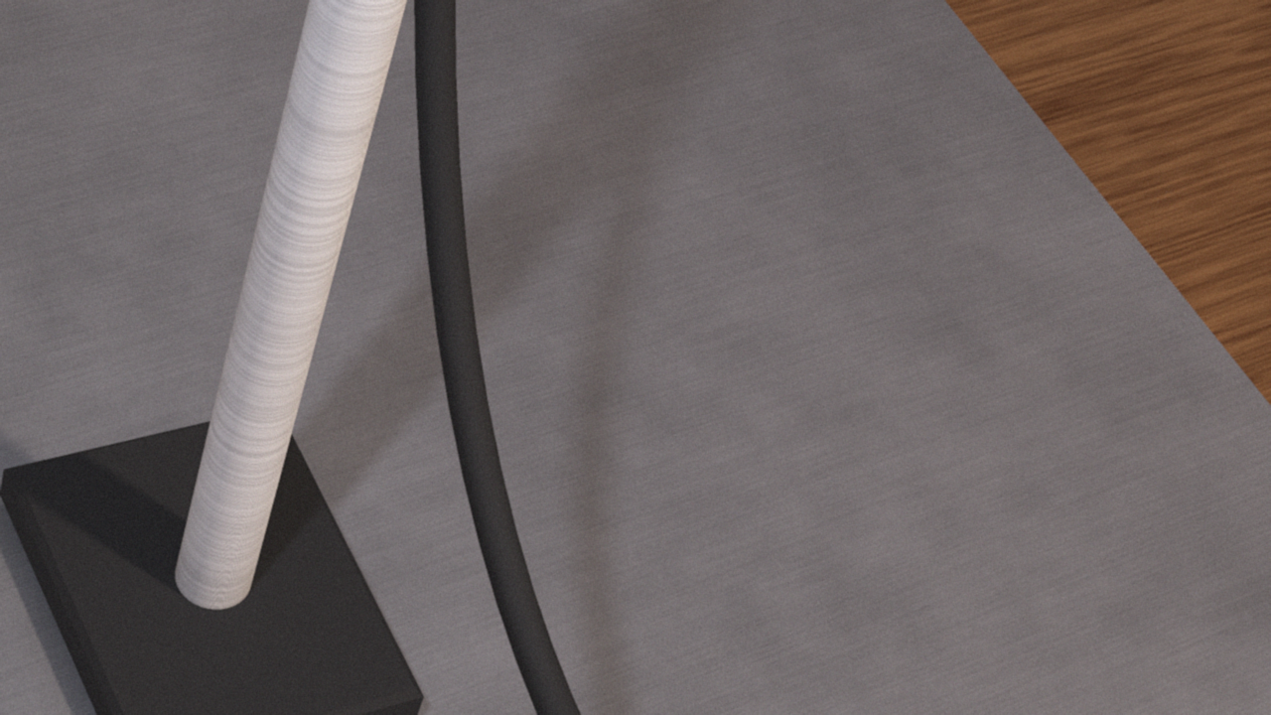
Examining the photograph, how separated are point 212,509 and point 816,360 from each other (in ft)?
0.733

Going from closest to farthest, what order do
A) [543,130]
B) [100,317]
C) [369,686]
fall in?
[369,686], [100,317], [543,130]

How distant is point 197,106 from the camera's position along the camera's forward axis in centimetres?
97.0

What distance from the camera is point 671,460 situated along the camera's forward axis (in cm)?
92.9

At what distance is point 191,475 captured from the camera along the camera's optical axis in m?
0.866

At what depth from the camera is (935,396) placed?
968 millimetres

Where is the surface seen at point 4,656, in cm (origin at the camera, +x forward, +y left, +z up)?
(83.5, 16.0, -7.6)

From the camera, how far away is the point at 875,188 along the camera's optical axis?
3.338ft

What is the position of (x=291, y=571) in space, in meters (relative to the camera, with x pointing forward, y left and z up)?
(0.854, 0.089, -0.056)

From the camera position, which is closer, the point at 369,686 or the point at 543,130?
the point at 369,686

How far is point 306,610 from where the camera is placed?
0.848m

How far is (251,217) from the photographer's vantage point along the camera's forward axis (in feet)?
3.110

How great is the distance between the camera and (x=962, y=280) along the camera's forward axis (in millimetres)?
1001

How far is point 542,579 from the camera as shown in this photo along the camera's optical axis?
891 mm

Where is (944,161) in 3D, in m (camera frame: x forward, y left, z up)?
(1.032, -0.097, 0.061)

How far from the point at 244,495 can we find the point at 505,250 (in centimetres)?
18.1

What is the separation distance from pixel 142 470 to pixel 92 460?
1.3 centimetres

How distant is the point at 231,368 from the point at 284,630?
0.313 ft

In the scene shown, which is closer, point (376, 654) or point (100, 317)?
point (376, 654)

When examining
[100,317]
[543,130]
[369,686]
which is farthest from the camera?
[543,130]

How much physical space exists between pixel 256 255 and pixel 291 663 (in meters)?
0.136

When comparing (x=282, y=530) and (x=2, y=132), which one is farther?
(x=2, y=132)

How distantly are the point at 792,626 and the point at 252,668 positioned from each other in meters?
0.156
